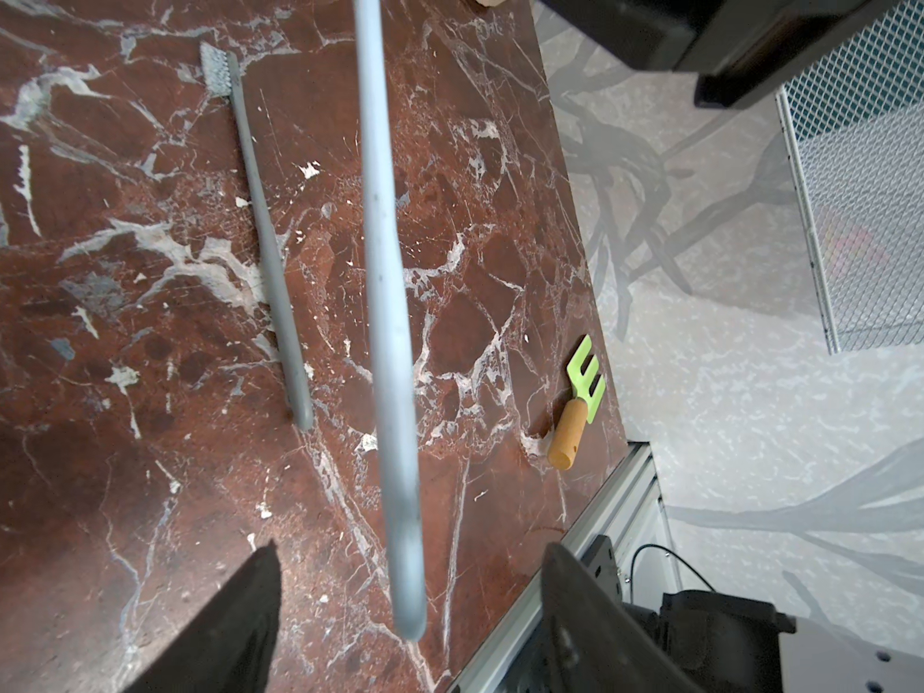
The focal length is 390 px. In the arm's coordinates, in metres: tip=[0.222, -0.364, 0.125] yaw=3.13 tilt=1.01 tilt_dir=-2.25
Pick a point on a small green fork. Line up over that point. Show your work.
Small green fork: at (580, 396)
Where the gripper would land: (231, 514)
Gap right in the picture ~ 0.356 m
Gap up in the picture ~ 0.081 m
Picture right, in the arm's axes = (cos(yaw), sin(yaw)) = (cos(3.13), sin(3.13)) = (-1.000, 0.012)
Picture up, in the arm's axes = (-sin(yaw), cos(yaw)) = (-0.012, -1.000)
Move = gap right * picture right + gap up * picture up = 0.356 * (-1.000, 0.012) + 0.081 * (-0.012, -1.000) = (-0.357, -0.077) m
Target = tip + move = (0.222, -0.364) + (-0.357, -0.077) = (-0.135, -0.441) m
Length of the move = sqrt((-0.357)**2 + (-0.077)**2) = 0.365 m
Lined up before the move (within 0.02 m)? 0.365 >= 0.02, so no
